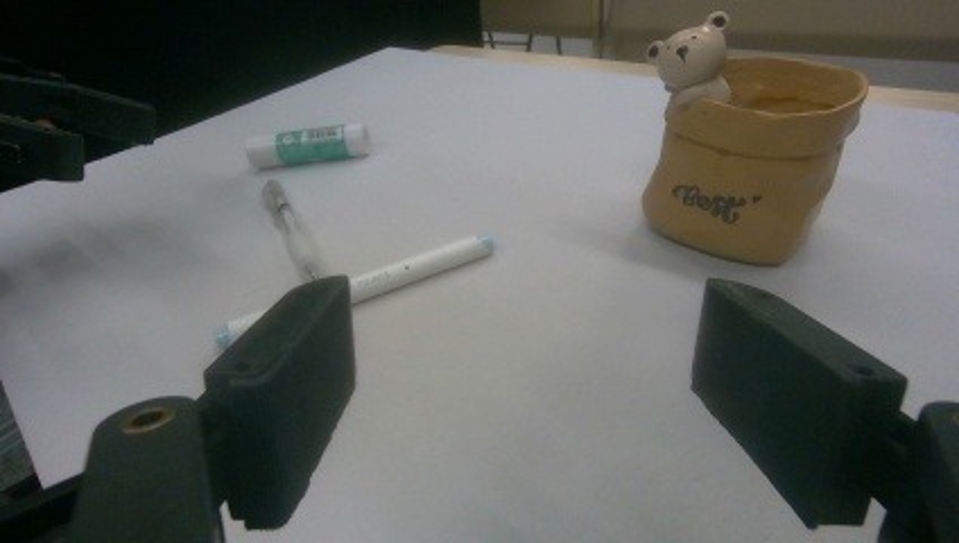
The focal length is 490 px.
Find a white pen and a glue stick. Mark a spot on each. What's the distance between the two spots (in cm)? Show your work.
White pen: pixel (385, 279), depth ≈ 25.2 cm
Glue stick: pixel (333, 141), depth ≈ 38.6 cm
Gap in the image plane ≈ 12.5 cm
Depth gap = 38.6 - 25.2 = 13.4 cm
Total distance = sqrt(gap in the image plane^2 + depth gap^2) = sqrt(12.5^2 + 13.4^2) = 18.3 cm
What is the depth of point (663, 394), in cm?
18.9
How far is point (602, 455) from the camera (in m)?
0.172
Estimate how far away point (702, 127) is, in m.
0.213
